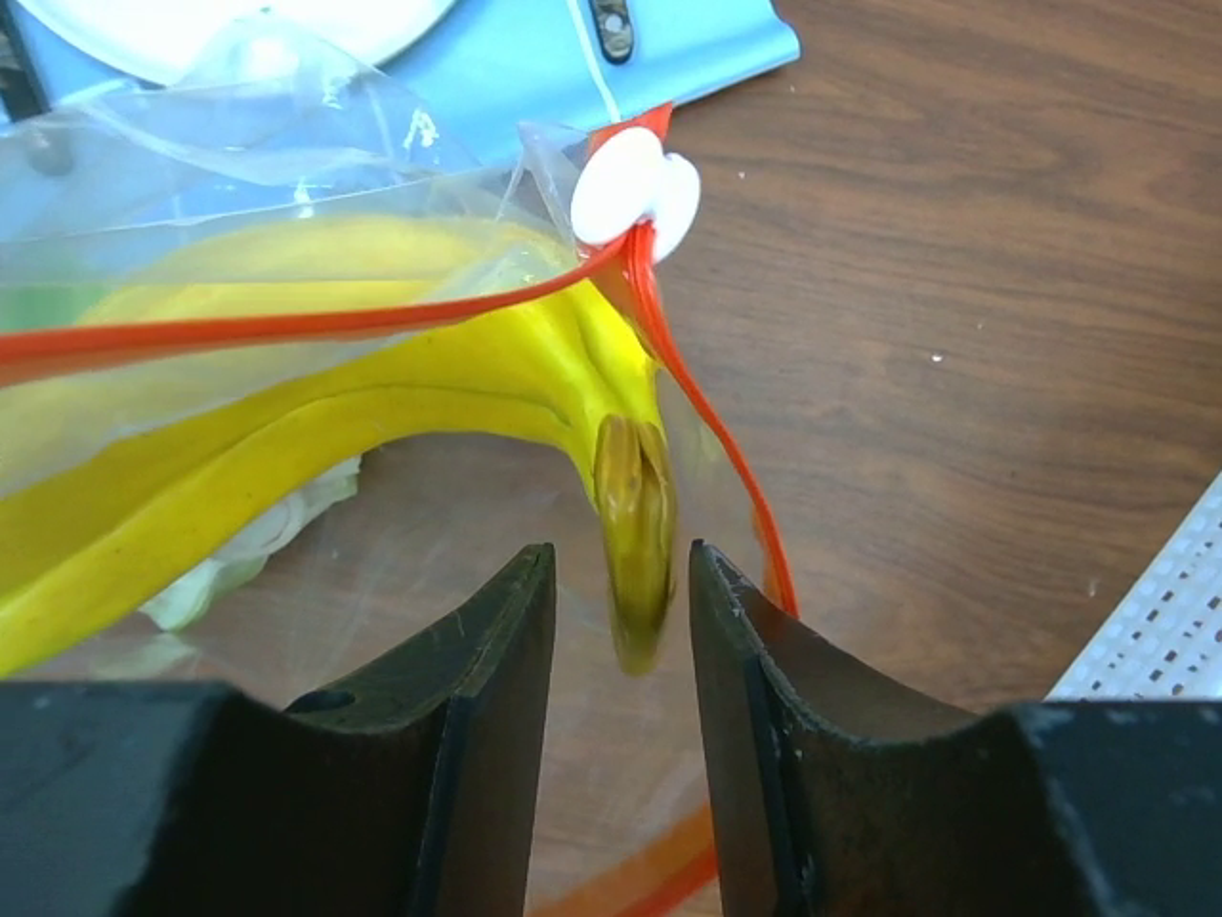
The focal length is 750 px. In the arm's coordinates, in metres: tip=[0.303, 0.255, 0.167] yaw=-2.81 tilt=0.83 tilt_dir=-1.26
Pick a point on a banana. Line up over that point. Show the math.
Banana: pixel (554, 371)
Going straight down, the gripper lands at: (619, 560)
Error right in the image ≈ -0.014 m
Error up in the image ≈ 0.039 m
Image right, in the arm's axes = (cos(yaw), sin(yaw)) = (cos(-2.81), sin(-2.81)) = (-0.946, -0.326)
Image up, in the arm's axes = (-sin(yaw), cos(yaw)) = (0.326, -0.946)
Move = error right · image right + error up · image up = -0.014 · (-0.946, -0.326) + 0.039 · (0.326, -0.946) = (0.026, -0.032) m
Target = tip + move = (0.303, 0.255) + (0.026, -0.032) = (0.329, 0.223) m
Length of the move = √(0.026² + (-0.032)²) = 0.041 m
Lined up before the move (within 0.02 m)? 0.041 ≥ 0.02, so no
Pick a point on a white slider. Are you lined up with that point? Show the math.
White slider: pixel (631, 182)
Going straight down, the gripper lands at: (619, 560)
Error right in the image ≈ 0.001 m
Error up in the image ≈ 0.057 m
Image right, in the arm's axes = (cos(yaw), sin(yaw)) = (cos(-2.81), sin(-2.81)) = (-0.946, -0.326)
Image up, in the arm's axes = (-sin(yaw), cos(yaw)) = (0.326, -0.946)
Move = error right · image right + error up · image up = 0.001 · (-0.946, -0.326) + 0.057 · (0.326, -0.946) = (0.018, -0.054) m
Target = tip + move = (0.303, 0.255) + (0.018, -0.054) = (0.321, 0.201) m
Length of the move = √(0.018² + (-0.054)²) = 0.057 m
Lined up (within 0.02 m)? 0.057 ≥ 0.02, so no
